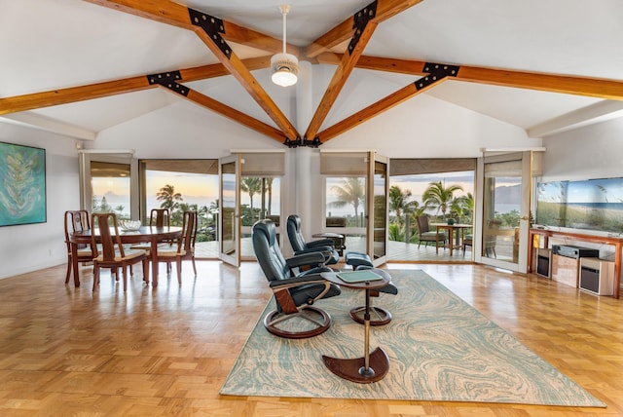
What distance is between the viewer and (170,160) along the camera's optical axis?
6180mm

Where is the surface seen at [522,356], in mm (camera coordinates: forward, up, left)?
(2439, -1194, -1707)

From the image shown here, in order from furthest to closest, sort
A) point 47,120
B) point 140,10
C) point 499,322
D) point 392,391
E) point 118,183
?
point 118,183 → point 47,120 → point 499,322 → point 140,10 → point 392,391

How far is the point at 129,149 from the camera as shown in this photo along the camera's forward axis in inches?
236

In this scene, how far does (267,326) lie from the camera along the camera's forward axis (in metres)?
2.90

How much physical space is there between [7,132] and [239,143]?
361 centimetres

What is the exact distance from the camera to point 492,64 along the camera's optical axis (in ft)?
12.3

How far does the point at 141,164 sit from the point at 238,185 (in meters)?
2.52

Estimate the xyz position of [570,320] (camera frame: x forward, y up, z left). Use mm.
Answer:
(3217, -1190, -2770)

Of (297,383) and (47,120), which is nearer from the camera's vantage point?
(297,383)

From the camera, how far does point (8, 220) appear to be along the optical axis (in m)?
4.75

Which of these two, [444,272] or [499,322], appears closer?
[499,322]

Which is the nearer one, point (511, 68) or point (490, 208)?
point (511, 68)

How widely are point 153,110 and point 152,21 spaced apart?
3.07m

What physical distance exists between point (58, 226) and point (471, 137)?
26.1 feet

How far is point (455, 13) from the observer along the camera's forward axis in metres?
2.95

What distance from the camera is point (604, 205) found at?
14.2 ft

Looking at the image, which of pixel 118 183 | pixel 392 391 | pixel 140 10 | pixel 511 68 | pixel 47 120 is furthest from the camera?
pixel 118 183

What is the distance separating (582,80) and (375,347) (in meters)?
3.88

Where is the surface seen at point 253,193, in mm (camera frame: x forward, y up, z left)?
(6484, 325, 1247)

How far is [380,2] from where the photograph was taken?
9.51 feet

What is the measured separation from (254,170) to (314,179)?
47.8 inches

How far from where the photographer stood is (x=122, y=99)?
5234 millimetres
